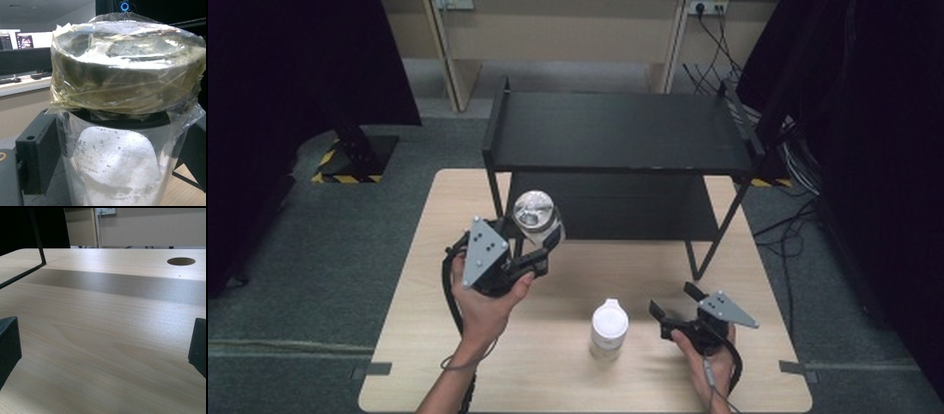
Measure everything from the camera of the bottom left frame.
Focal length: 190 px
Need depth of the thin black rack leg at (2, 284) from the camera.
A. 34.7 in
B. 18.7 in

B. 18.7 in

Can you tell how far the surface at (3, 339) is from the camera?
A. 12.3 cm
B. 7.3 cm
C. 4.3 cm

B. 7.3 cm

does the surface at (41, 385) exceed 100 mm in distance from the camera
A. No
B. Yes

B. Yes

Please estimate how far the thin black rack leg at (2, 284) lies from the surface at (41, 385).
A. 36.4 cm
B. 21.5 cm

A. 36.4 cm

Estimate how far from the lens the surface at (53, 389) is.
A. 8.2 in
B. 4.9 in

A. 8.2 in

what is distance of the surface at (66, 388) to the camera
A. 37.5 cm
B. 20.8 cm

B. 20.8 cm

